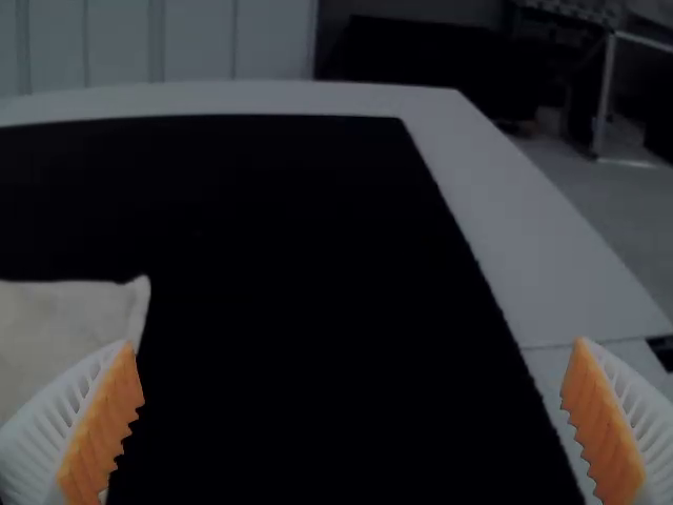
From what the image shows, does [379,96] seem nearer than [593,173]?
Yes

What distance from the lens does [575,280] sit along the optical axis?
517mm

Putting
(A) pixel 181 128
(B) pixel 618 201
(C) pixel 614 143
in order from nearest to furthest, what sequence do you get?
(A) pixel 181 128 < (B) pixel 618 201 < (C) pixel 614 143

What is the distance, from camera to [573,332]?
0.45 meters

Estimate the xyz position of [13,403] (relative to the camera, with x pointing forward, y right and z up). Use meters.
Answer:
(0.317, -0.222, -0.094)

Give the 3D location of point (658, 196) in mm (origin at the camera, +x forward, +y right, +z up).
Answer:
(2872, 1815, 388)

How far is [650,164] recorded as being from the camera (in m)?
3.31

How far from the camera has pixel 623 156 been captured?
3.33 m

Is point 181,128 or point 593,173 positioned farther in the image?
point 593,173

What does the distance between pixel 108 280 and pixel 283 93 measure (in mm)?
645

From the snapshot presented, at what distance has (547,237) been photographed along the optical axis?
0.59 m

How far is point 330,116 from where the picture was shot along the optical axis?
853 mm

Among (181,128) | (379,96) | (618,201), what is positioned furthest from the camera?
(618,201)

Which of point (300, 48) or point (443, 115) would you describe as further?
point (300, 48)

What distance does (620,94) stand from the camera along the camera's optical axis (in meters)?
4.07

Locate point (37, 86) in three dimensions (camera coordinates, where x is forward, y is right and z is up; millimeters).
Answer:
(3179, -2045, 1177)

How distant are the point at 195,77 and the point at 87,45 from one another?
77.4 cm

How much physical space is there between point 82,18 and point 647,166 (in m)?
3.75

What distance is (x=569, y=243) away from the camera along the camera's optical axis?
1.902 feet

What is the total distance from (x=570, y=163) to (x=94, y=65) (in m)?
2.98

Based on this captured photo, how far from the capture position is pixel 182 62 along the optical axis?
325.7 centimetres

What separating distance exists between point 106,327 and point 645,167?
3639 millimetres

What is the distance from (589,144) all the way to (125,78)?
2989 millimetres
